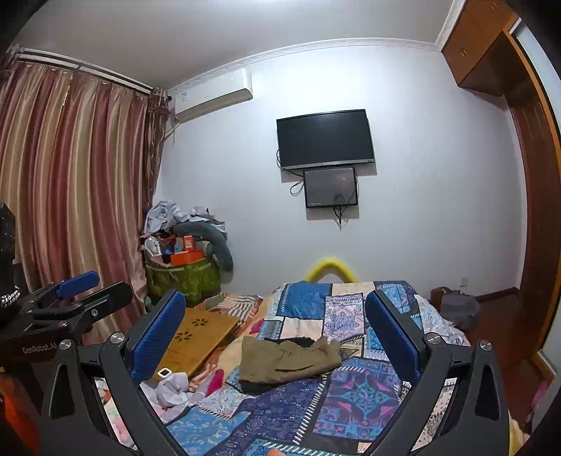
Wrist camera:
the spot at (311, 258) z distance from camera - 5.7 ft
nearer of the spot at (198, 173) and the spot at (381, 208) - the spot at (381, 208)
the spot at (220, 176) depth estimate - 6.2 ft
camera depth of the spot at (209, 256) - 5.9 ft
